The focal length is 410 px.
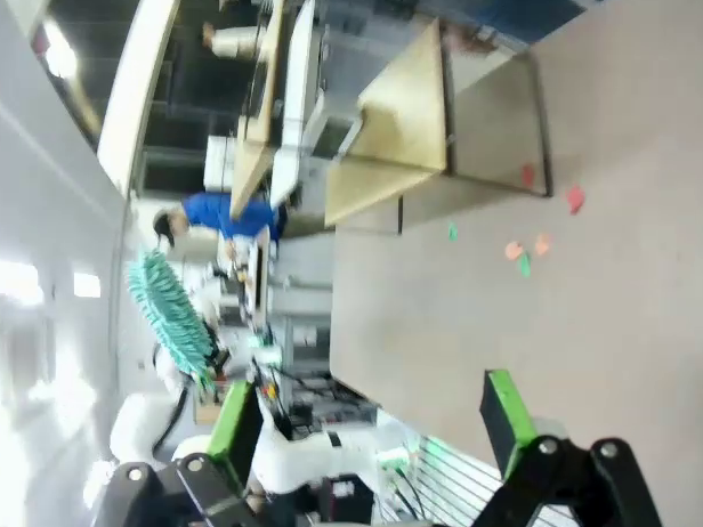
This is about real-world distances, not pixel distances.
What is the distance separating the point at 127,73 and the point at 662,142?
188.19 inches

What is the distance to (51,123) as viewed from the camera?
8.371 feet

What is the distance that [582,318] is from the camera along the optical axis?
15.95 inches

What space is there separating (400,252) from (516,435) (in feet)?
2.401

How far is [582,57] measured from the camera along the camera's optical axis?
0.398m

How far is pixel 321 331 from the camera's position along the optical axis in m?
2.603

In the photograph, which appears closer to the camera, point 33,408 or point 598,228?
point 598,228

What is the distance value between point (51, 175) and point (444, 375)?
11.433 feet

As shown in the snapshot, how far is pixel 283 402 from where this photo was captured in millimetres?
2240

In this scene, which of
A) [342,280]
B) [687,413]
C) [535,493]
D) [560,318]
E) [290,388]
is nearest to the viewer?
[535,493]

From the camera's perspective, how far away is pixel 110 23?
11.154 ft

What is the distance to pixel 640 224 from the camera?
0.339 metres

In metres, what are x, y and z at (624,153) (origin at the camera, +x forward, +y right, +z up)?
(0.356, 0.290, 0.118)

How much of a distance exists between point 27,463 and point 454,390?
3185 mm

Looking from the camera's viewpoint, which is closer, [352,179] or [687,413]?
[687,413]

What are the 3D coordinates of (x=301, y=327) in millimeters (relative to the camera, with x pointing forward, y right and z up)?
(2586, -318, -412)

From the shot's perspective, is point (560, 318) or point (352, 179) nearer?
point (560, 318)

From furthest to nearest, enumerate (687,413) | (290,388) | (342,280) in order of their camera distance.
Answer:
(290,388)
(342,280)
(687,413)

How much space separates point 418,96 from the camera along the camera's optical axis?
1.525ft

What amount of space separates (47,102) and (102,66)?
4.925ft

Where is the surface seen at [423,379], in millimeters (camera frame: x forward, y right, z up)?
(703, 130, -206)

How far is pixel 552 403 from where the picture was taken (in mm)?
429

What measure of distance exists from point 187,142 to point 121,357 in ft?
9.417
